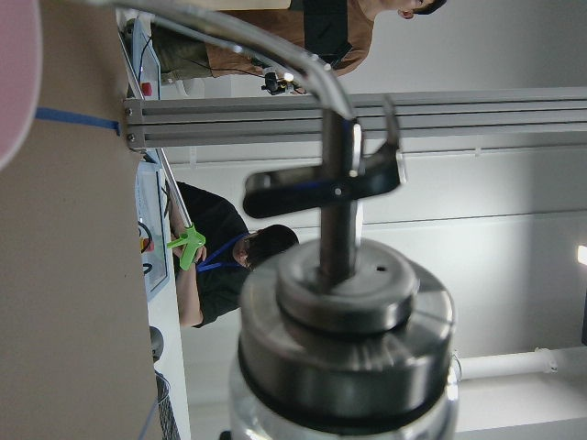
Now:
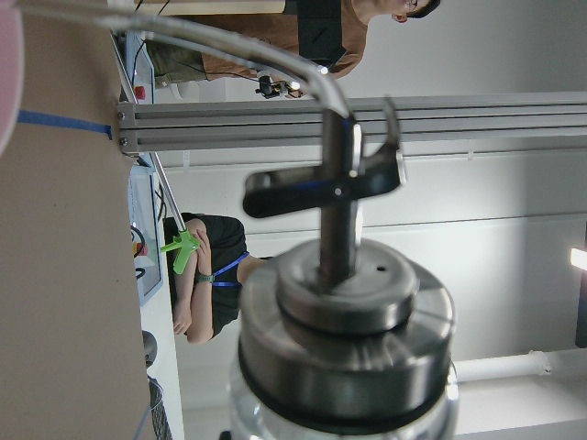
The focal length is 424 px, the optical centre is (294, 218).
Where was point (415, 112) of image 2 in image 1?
[422, 108]
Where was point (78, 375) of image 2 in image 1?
[87, 368]
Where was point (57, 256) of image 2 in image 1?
[66, 250]
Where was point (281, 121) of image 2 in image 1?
[287, 117]
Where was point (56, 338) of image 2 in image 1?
[66, 332]
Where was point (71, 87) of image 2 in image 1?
[79, 83]
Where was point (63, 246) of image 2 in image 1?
[72, 240]
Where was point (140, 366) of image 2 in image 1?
[148, 361]
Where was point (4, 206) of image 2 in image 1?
[14, 201]
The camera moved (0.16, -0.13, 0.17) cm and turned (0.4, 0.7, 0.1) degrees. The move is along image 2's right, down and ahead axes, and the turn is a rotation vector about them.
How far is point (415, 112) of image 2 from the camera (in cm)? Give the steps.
Match in image 1: (422, 108)
Lens distortion: small
Corrected for the turn = (422, 108) rotated by (-0.4, -0.7, -0.1) degrees = (416, 111)
Disparity in x = 416 − 415 = 1 px, too small to triangulate
Depth by eye ≈ 58.6 cm
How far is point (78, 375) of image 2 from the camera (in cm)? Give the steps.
Match in image 1: (87, 368)
Lens distortion: small
Corrected for the turn = (87, 368) rotated by (-0.4, -0.7, -0.1) degrees = (80, 373)
Disparity in x = 80 − 78 = 2 px, too small to triangulate
Depth by eye ≈ 39.6 cm
